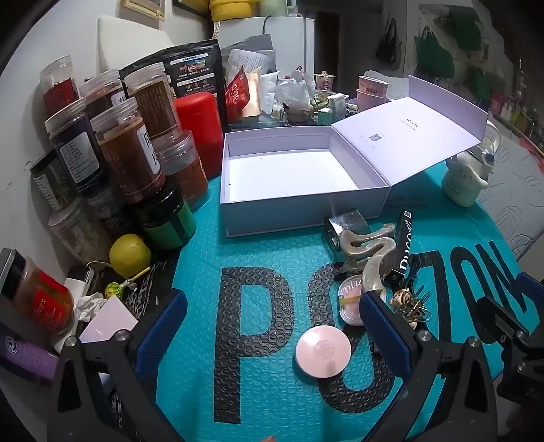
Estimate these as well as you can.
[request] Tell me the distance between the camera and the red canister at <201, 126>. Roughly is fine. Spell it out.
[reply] twelve inches
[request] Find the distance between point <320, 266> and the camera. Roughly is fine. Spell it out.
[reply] nine inches
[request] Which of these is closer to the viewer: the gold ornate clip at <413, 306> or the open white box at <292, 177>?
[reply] the gold ornate clip
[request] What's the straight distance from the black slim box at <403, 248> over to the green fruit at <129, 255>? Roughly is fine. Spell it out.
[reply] thirteen inches
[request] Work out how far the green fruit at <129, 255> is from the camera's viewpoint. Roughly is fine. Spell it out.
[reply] eight inches
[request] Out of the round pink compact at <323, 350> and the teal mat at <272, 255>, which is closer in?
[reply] the round pink compact
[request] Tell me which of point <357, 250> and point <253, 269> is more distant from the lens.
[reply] point <253, 269>
